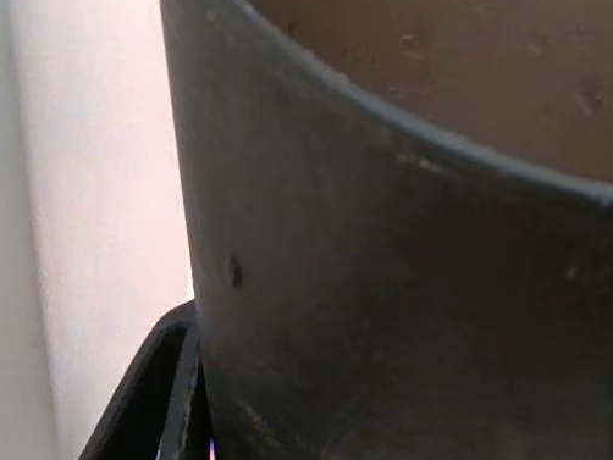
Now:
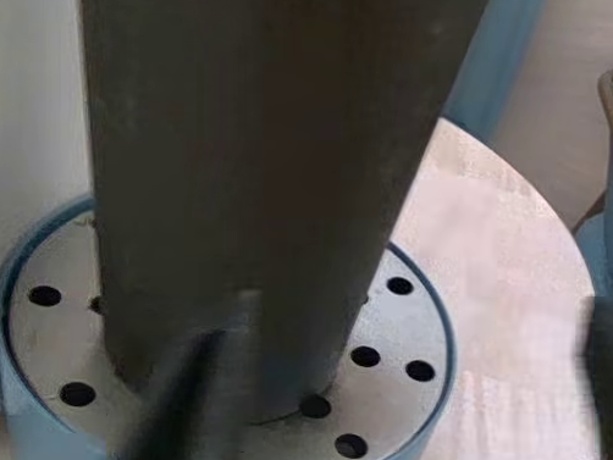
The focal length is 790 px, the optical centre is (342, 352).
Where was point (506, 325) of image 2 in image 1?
out of view
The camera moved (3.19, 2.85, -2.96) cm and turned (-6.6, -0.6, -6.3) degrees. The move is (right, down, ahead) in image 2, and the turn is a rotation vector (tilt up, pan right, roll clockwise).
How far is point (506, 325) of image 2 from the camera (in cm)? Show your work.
Match in image 1: out of view, so can't triangulate
Depth by eye ≈ 32.5 cm
